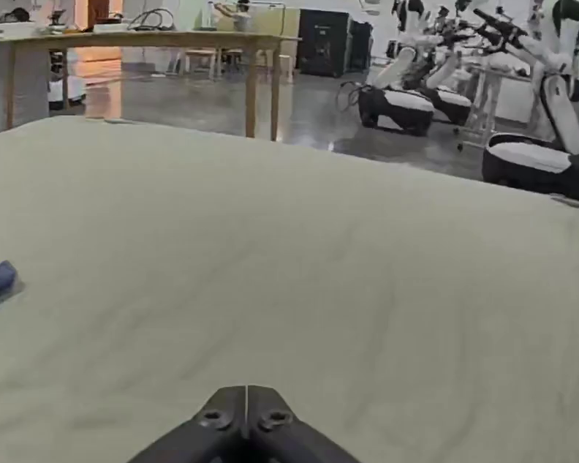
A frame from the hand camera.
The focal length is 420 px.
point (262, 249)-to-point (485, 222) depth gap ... 0.17m.
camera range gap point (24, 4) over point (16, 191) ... 4.97m.
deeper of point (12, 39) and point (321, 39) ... Point (321, 39).
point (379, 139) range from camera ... 3.46m.
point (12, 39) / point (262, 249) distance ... 2.28m.
